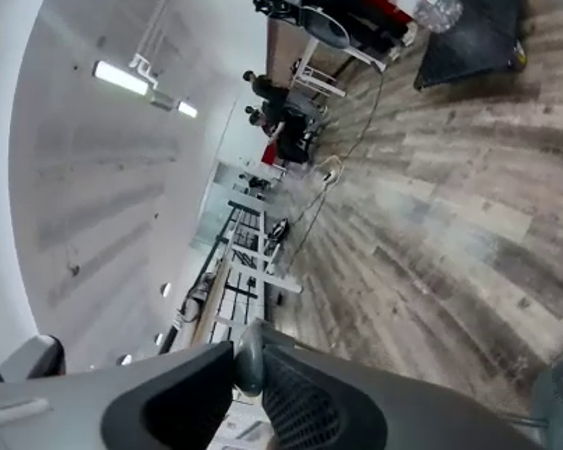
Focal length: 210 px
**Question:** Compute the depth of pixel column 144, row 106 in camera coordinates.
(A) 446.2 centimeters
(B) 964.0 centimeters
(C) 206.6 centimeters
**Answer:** B

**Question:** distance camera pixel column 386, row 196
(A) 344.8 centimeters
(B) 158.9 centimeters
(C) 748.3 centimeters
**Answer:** A

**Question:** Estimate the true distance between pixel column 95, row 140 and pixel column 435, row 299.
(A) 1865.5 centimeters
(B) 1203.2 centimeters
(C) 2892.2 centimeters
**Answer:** B

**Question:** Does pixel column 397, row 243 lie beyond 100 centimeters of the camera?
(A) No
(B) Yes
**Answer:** B

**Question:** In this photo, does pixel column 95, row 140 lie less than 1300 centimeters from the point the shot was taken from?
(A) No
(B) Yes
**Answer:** B

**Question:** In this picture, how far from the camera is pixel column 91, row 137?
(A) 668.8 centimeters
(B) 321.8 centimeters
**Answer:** A

